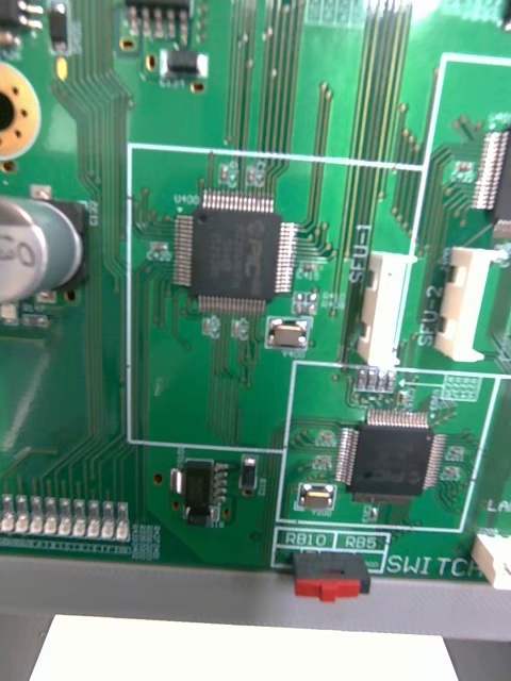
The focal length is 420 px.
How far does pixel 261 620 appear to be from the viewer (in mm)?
63

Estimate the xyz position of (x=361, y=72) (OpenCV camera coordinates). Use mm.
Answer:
(12, -28, 43)

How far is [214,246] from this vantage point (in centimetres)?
4.7

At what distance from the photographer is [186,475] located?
2.16 inches

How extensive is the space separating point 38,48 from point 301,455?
0.055m

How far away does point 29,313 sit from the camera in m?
0.050

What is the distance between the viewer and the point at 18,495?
57 mm

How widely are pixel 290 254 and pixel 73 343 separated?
28 mm

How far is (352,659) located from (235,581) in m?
0.243

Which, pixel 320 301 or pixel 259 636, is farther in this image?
pixel 259 636

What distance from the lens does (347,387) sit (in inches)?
2.07

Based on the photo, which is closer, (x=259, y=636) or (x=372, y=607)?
(x=372, y=607)

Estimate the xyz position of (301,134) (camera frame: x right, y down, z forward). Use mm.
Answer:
(6, -22, 45)

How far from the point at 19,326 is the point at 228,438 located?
0.096ft

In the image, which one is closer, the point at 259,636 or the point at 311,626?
the point at 311,626

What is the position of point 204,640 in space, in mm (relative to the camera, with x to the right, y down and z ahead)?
(-26, 172, 239)

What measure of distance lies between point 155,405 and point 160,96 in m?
0.036

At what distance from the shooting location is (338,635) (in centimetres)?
23.7

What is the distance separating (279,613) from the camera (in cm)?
6.2

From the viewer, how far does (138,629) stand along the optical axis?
0.781 ft

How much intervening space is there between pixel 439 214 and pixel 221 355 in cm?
3.0
